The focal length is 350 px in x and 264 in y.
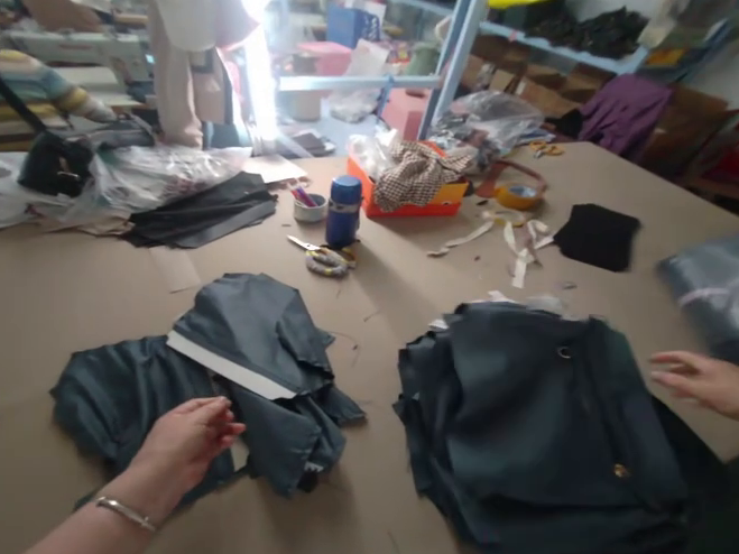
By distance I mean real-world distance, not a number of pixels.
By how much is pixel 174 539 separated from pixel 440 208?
0.953 m

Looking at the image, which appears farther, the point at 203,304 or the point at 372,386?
the point at 203,304

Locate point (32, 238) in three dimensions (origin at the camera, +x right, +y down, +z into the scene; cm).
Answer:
(-70.5, -10.7, 70.3)

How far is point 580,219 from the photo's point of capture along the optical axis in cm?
107.7

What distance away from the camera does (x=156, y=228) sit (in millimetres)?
766

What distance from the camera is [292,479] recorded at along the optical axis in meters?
0.382

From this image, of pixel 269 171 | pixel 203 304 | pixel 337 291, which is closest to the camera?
pixel 203 304

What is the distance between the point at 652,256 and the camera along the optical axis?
961 mm

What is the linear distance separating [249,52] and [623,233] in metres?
1.139

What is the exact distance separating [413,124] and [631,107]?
4.135 feet

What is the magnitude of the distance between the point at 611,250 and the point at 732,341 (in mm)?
385

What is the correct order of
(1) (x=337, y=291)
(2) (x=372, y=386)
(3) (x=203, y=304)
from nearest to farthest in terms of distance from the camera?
(2) (x=372, y=386) < (3) (x=203, y=304) < (1) (x=337, y=291)

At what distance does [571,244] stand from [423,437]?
0.785m

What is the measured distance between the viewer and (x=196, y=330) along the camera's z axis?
57.5cm

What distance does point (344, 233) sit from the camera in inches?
30.55

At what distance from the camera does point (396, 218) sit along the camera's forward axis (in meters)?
0.920

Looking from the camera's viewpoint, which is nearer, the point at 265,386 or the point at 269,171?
the point at 265,386

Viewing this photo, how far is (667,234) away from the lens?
1.078 meters

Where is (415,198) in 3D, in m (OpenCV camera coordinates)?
(0.105, -0.244, 0.851)

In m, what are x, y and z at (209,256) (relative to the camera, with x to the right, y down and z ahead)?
(-0.344, -0.058, 0.742)

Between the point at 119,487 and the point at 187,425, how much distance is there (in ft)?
0.253

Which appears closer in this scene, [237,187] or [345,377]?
[345,377]

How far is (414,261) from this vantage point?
2.664ft
